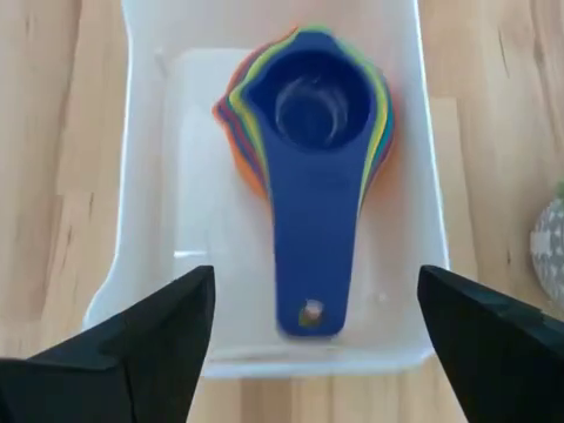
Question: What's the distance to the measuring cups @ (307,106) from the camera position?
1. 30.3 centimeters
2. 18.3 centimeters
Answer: 2.

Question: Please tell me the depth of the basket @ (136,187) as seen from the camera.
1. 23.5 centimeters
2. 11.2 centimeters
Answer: 1.

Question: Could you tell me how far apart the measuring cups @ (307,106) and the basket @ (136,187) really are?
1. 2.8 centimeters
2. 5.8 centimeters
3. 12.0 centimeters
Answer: 3.

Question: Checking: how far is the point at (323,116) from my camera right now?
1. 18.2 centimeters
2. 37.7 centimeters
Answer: 1.

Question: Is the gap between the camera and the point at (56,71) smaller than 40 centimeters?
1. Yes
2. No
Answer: 1.

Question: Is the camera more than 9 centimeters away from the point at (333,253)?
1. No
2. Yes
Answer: 2.

